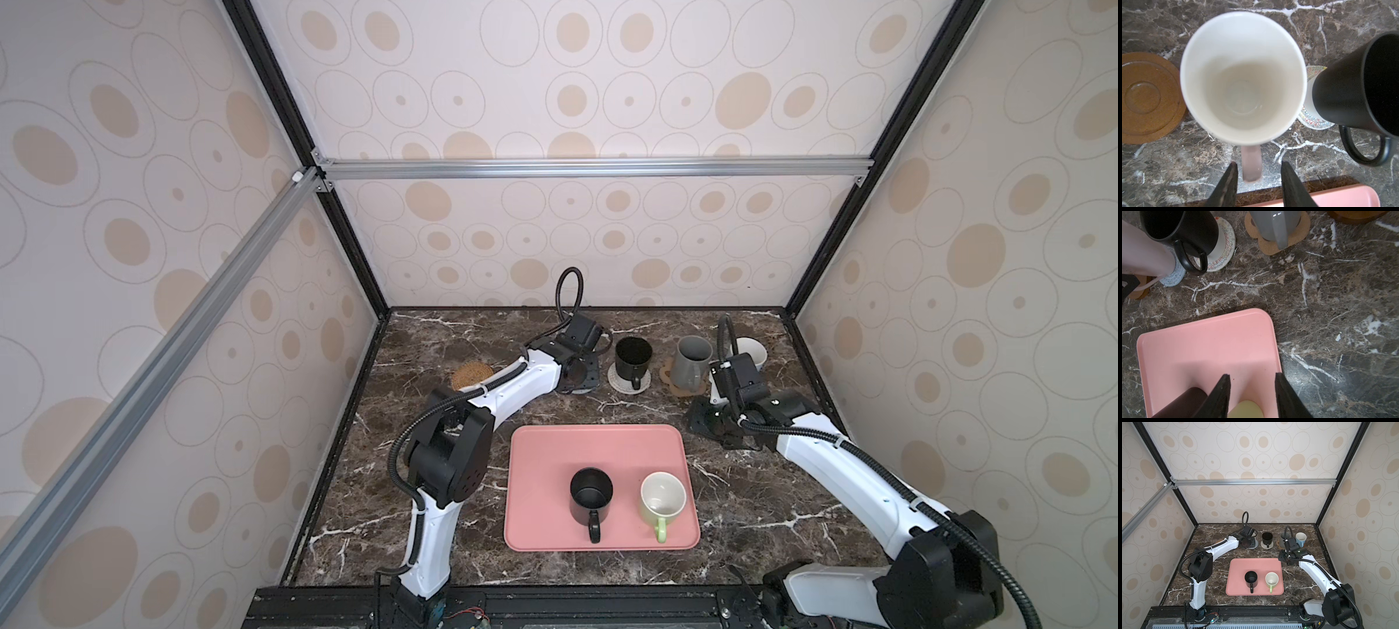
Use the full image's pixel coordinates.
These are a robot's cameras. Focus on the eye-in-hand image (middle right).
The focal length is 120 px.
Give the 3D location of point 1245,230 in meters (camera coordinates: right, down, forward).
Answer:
(-0.030, -0.156, 0.228)

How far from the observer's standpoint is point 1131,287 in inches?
6.92

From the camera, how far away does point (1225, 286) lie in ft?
0.796

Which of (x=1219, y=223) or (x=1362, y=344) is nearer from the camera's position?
(x=1362, y=344)

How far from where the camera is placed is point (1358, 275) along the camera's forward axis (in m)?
0.187

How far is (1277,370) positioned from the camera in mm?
217

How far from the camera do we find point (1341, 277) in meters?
0.192

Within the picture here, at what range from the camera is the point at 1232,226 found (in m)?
0.234

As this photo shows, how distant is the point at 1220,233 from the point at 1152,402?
44.0cm

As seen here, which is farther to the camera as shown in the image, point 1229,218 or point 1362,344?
point 1229,218

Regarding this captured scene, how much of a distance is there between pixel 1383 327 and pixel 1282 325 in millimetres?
142

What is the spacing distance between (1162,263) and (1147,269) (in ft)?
0.099

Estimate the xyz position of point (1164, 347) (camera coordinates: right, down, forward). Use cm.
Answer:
(-24.9, 8.1, 28.6)

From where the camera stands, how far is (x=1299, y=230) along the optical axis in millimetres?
199

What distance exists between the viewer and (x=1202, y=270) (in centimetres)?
18.9

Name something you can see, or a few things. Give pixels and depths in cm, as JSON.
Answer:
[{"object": "blue-grey knitted coaster", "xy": [1173, 277], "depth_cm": 27.0}, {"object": "grey mug", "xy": [1274, 226], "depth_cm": 12.0}, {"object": "desk", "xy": [1338, 300], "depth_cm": 19.4}, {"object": "pink tray", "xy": [1203, 345], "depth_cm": 25.6}, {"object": "paw-shaped coaster", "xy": [1269, 246], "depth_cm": 21.2}]

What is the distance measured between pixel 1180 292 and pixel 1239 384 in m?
0.242
